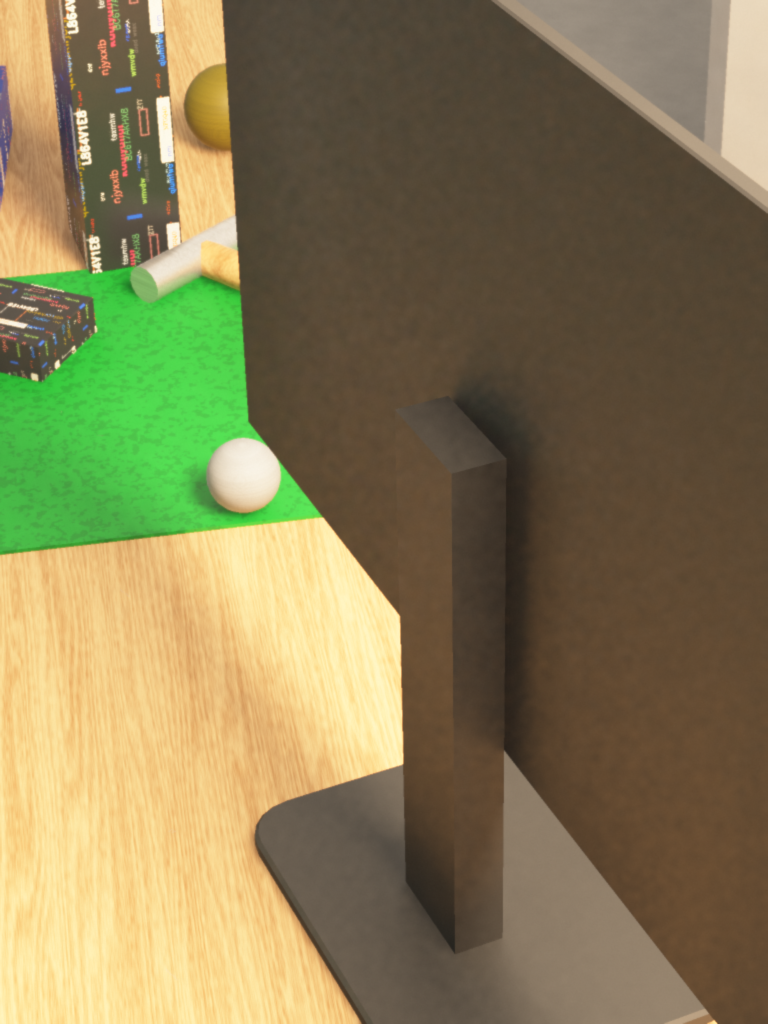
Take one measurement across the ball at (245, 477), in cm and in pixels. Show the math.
Physical size ≈ 4.4 cm
Endpoints: (217, 449), (269, 501)
Size in the image = sqrt((269 - 217)^2 + (501 - 449)^2) = 74 px
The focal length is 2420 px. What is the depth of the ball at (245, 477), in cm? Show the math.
Depth = focal length * physical size / size in the image = 2420 * 4.4 / 74 = 143.9 cm
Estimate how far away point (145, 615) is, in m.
1.376
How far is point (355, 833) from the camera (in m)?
1.205
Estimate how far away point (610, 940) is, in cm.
113.9
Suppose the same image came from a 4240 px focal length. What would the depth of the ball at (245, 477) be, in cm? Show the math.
Depth = focal length * physical size / size in the image = 4240 * 4.4 / 74 = 252.1 cm
